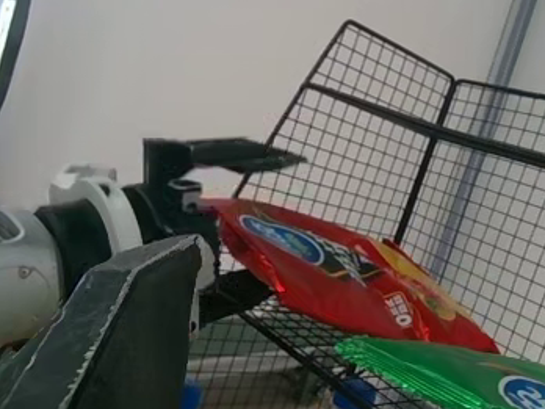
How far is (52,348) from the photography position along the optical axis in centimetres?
7.0

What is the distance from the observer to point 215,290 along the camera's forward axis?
33.3 cm

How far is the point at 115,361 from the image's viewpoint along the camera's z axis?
7.1 centimetres

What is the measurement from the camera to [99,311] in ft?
0.244

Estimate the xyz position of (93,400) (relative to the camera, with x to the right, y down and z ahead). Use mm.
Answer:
(-18, 20, 66)

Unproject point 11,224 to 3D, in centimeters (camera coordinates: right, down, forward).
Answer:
(-10.9, 0.8, 28.0)

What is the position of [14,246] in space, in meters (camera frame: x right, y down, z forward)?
(-0.104, 0.017, 0.269)

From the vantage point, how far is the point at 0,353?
0.923 ft

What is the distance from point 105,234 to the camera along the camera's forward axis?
11.05 inches

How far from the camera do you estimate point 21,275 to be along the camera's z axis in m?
0.267

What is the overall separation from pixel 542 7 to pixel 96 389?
0.912 m

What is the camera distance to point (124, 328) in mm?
74

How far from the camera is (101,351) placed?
69 millimetres
